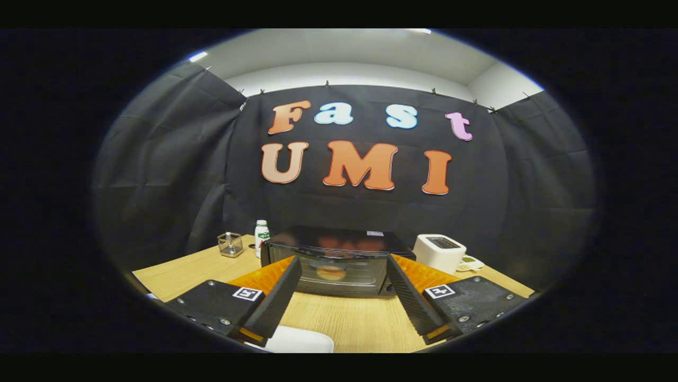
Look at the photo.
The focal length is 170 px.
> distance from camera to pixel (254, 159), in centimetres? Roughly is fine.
Looks like 94 centimetres.
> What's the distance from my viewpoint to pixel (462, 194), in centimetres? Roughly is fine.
I'd estimate 77 centimetres.
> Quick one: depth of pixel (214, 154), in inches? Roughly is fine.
Around 35 inches.
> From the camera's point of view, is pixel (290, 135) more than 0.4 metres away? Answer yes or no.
Yes.
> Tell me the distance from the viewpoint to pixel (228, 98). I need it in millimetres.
That's 798 millimetres.
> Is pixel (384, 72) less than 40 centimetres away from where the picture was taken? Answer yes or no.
No.
